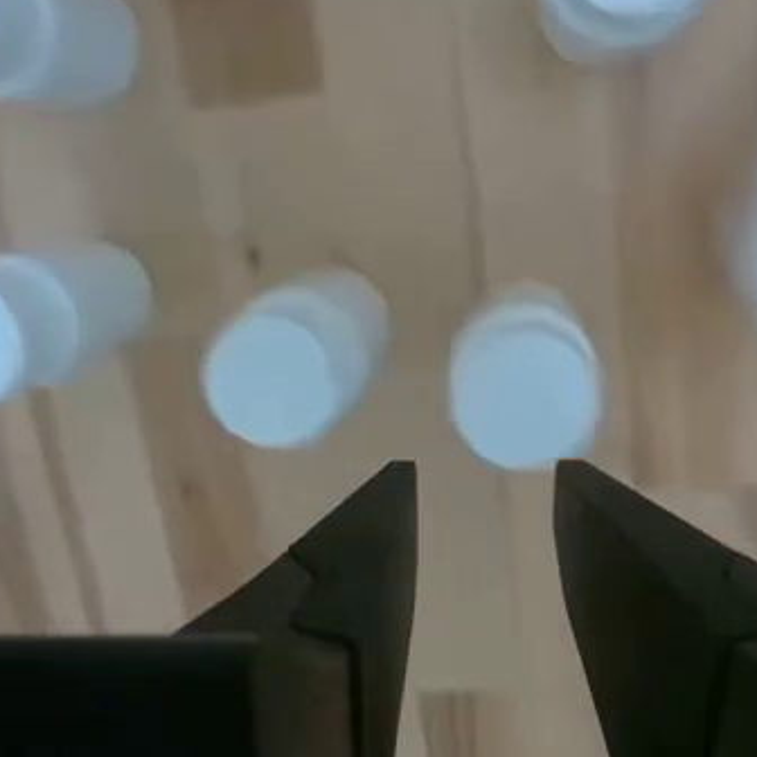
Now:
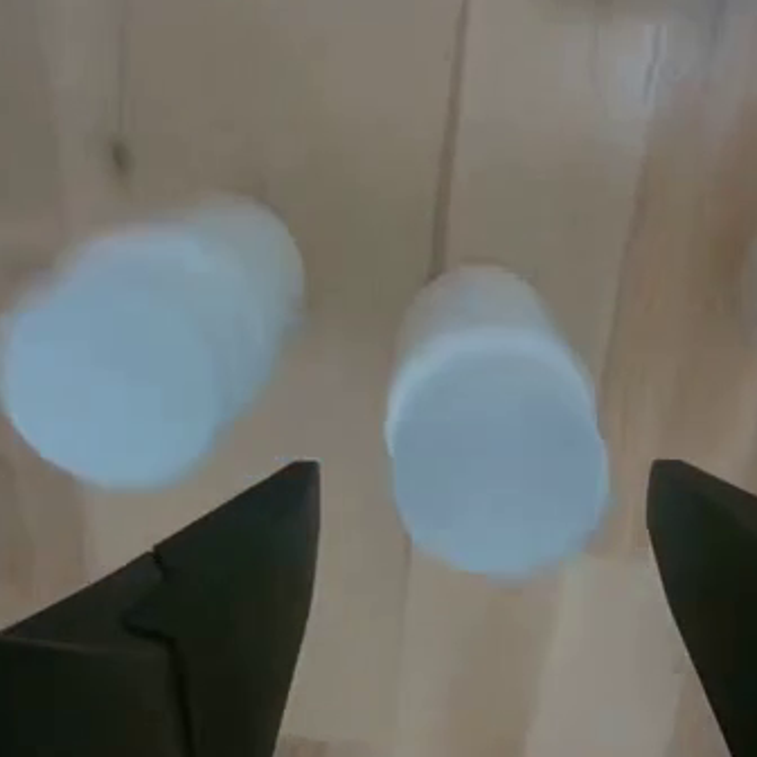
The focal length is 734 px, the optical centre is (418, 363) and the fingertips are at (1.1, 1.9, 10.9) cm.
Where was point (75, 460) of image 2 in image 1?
[255, 434]
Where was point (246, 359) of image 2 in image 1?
[351, 357]
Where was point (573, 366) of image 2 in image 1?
[585, 335]
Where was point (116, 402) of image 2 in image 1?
[276, 390]
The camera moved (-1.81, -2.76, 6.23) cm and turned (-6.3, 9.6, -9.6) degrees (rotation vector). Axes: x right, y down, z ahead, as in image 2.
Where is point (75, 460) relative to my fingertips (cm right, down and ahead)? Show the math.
In image 1: (255, 434)
Lens distortion: small
With the camera's turn undone = (255, 434) rotated by (6.3, -9.6, 9.6) degrees = (117, 315)
Parallax in y = 315 - 460 = -145 px
Pixels from centre = 315 - 363 = -48 px
Depth = (focal length · move down - pixels from centre · move ahead) / parallax = (734 · (-2.76) - (-48) · 6.23) / (-145) = (-2025.84 - (-299.04)) / (-145) = -1726.8 / (-145) = 11.9 cm
Right of the camera = (x - centre x) · depth / focal length = (75 - 418) · 11.9 / 734 = -5.6 cm
Down from the camera = (y - centre y) · depth / focal length = (460 - 363) · 11.9 / 734 = 1.6 cm
From the fingertips = (right, down, depth) - fingertips = (-5.6, 1.6, 11.9) - (1.1, 1.9, 10.9) = (-6.7, -0.3, 1.0) cm
Would closing now pinch that exact spot? no
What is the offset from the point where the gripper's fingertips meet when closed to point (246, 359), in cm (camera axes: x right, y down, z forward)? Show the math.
In image 1: (351, 357)
Lens distortion: small
With the camera's turn undone = (351, 357) rotated by (6.3, -9.6, 9.6) degrees = (232, 253)
Parallax in y = 253 - 359 = -106 px
Pixels from centre = 253 - 363 = -110 px
Depth = (focal length · move down - pixels from centre · move ahead) / parallax = (734 · (-2.76) - (-110) · 6.23) / (-106) = (-2025.84 - (-685.3)) / (-106) = -1340.54 / (-106) = 12.6 cm
Right of the camera = (x - centre x) · depth / focal length = (246 - 418) · 12.6 / 734 = -3.0 cm
Down from the camera = (y - centre y) · depth / focal length = (359 - 363) · 12.6 / 734 = -0.1 cm
From the fingertips = (right, down, depth) - fingertips = (-3.0, -0.1, 12.6) - (1.1, 1.9, 10.9) = (-4.1, -2.0, 1.7) cm
Would closing now pinch that exact spot? no
